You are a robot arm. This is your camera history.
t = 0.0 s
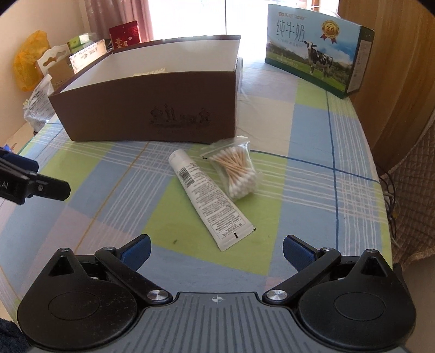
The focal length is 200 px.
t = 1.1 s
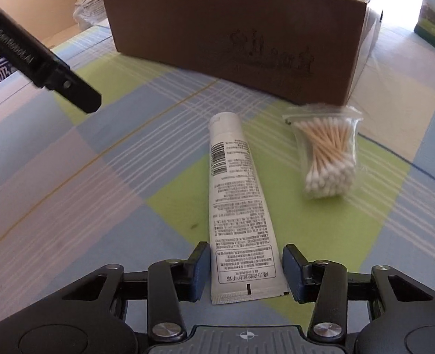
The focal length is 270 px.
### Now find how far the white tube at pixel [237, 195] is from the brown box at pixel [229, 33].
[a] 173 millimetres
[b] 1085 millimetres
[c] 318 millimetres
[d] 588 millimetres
a

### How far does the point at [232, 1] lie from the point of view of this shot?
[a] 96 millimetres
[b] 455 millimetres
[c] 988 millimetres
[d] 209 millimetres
d

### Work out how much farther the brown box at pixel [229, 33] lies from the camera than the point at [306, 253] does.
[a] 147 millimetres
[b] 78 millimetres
b

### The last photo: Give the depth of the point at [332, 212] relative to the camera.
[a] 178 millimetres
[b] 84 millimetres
a

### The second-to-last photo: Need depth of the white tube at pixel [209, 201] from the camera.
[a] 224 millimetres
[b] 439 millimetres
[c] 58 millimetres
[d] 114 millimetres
a

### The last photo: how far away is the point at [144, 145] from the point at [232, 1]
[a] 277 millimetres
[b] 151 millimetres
b

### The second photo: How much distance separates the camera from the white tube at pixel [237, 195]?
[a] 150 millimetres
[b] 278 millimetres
a

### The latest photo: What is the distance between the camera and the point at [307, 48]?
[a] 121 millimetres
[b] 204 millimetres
b

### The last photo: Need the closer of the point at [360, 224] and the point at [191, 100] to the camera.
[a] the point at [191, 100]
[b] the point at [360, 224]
b

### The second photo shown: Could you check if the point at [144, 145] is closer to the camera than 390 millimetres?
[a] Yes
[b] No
a

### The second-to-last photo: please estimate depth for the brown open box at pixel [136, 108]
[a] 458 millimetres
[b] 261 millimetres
b

